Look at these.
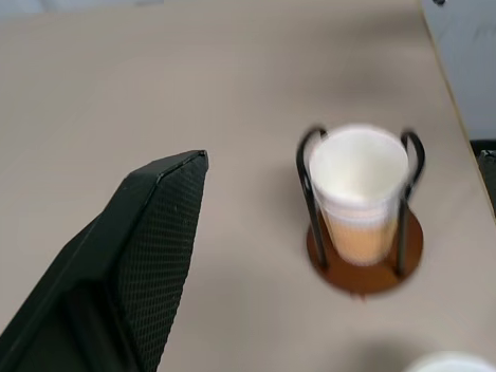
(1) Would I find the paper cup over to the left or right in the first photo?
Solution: Right.
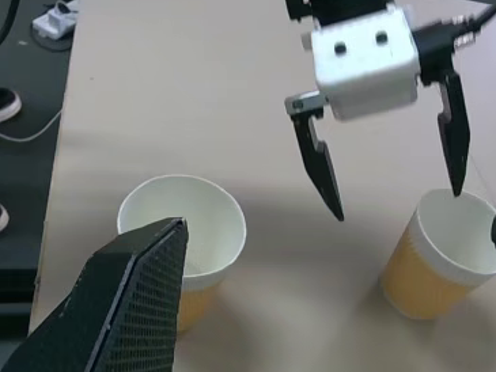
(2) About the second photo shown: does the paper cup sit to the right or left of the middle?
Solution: Right.
